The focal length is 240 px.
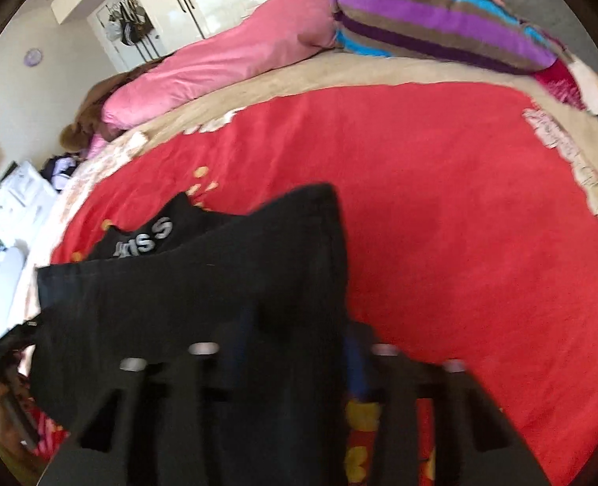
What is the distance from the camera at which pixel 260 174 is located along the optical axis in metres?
0.215

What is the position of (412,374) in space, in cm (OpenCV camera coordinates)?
(3.7, 4.3, 6.4)

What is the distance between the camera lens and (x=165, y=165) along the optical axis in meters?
0.298

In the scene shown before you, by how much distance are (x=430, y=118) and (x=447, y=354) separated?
0.740 feet

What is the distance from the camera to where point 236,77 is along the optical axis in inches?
19.16

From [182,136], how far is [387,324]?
386 mm

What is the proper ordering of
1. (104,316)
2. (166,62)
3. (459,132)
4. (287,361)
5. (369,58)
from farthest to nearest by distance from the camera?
(166,62) > (369,58) > (459,132) > (104,316) > (287,361)

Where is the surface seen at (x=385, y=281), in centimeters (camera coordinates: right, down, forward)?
(5.1, 2.2, 13.6)

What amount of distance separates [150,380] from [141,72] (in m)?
1.109

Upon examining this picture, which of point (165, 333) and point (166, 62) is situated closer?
point (165, 333)

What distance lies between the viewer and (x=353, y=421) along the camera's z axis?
9.8 cm

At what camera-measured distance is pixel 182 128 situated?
42.7cm

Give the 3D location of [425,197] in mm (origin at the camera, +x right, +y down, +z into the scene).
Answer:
(92, -33, 158)

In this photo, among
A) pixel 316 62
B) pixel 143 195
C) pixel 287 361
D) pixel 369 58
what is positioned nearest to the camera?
pixel 287 361

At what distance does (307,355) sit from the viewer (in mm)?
97

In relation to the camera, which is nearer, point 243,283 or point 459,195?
point 243,283

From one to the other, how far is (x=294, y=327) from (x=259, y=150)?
192 millimetres

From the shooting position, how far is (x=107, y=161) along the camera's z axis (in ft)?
1.690

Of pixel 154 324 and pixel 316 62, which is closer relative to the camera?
pixel 154 324

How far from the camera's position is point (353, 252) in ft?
0.499

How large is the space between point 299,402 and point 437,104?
1.026 ft

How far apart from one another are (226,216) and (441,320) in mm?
169

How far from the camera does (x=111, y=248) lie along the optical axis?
0.719 ft
